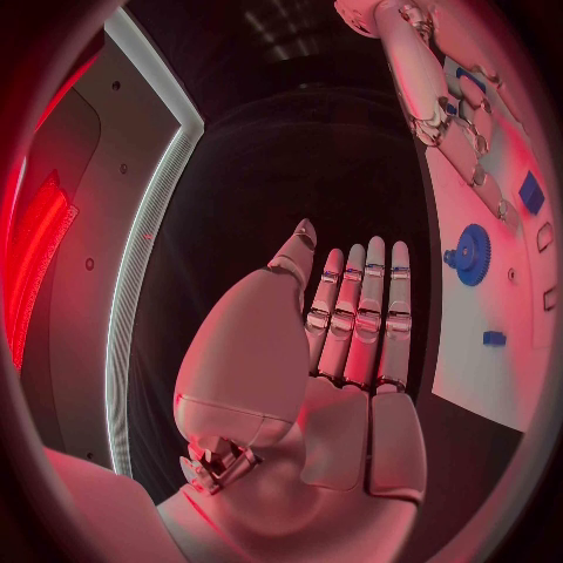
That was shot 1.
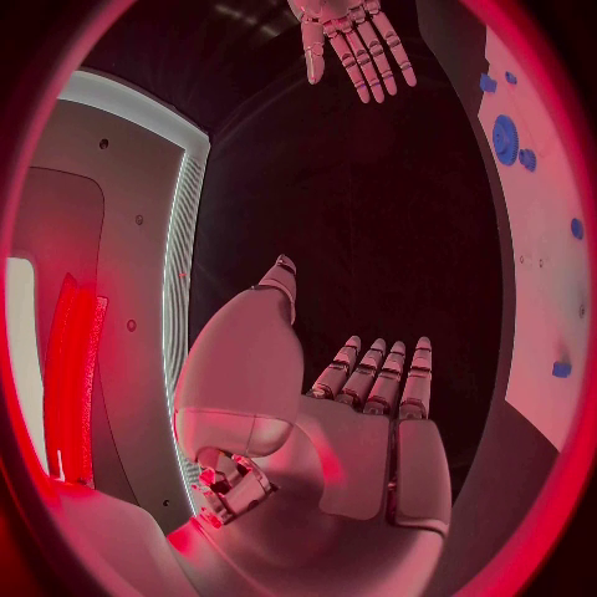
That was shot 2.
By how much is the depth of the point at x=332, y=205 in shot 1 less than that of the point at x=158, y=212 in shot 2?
46 cm
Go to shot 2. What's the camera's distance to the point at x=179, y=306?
116 cm
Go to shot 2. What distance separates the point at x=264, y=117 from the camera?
82 cm
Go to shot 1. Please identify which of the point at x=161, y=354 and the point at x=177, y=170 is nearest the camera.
the point at x=161, y=354
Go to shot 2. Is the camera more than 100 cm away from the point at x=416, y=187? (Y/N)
N
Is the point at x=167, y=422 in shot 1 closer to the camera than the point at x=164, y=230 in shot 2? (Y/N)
Y
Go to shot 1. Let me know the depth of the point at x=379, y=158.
54 cm
